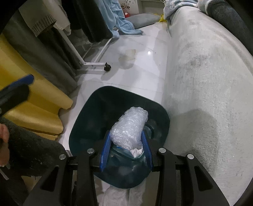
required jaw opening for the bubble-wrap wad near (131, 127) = 35 mm
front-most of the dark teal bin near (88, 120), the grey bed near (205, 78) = the grey bed
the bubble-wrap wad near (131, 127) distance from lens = 114 mm
